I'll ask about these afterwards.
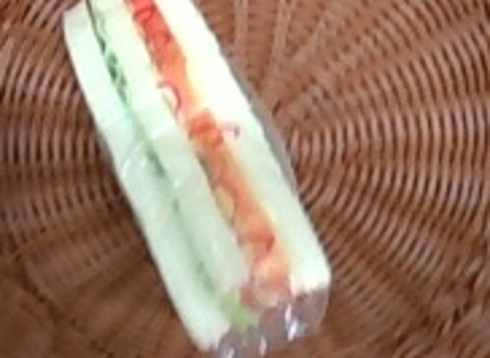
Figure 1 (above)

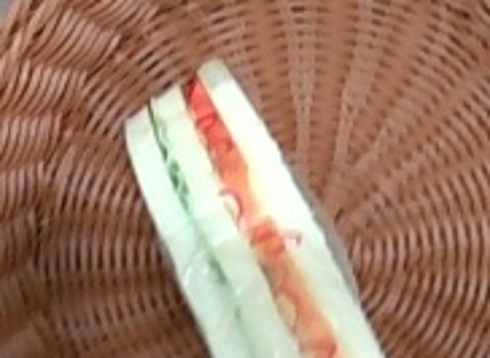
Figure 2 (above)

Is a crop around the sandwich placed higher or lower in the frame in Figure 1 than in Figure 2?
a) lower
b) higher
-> b) higher
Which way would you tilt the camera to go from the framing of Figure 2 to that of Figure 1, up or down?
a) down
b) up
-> a) down
